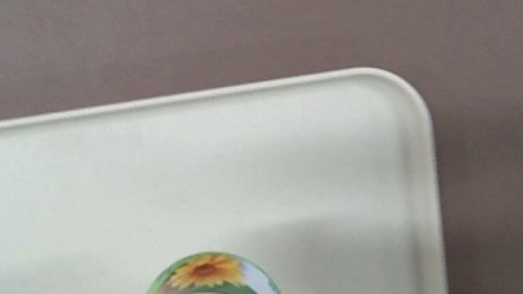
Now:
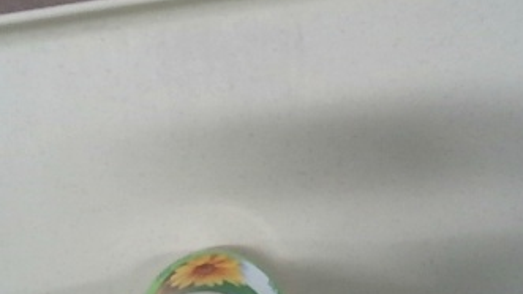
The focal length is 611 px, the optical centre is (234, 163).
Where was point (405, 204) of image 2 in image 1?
[215, 247]
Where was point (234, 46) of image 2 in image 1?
[99, 145]
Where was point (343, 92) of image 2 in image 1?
[171, 174]
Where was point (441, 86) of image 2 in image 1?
[234, 170]
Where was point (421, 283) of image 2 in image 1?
out of view
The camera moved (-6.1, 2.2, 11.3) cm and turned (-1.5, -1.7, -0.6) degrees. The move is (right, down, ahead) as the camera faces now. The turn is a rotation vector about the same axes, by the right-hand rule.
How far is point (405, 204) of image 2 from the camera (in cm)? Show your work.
Same point in image 1: (215, 247)
Lens distortion: small
Without the rotation = (215, 247) rotated by (1.5, 1.7, 0.6) degrees = (232, 231)
Disparity in x = 232 - 405 = -173 px
Pixels from centre = 232 - 234 = -2 px
Depth = (focal length * move right - pixels from centre * move ahead) / disparity = (611 * (-6.1) - (-2) * 11.3) / (-173) = (-3727.1 - (-22.6)) / (-173) = -3704.5 / (-173) = 21.4 cm
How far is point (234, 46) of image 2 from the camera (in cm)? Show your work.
Same point in image 1: (99, 145)
Lens distortion: small
Without the rotation = (99, 145) rotated by (1.5, 1.7, 0.6) degrees = (118, 128)
Disparity in x = 118 - 234 = -116 px
Pixels from centre = 118 - 234 = -116 px
Depth = (focal length * move right - pixels from centre * move ahead) / disparity = (611 * (-6.1) - (-116) * 11.3) / (-116) = (-3727.1 - (-1310.8)) / (-116) = -2416.3 / (-116) = 20.8 cm
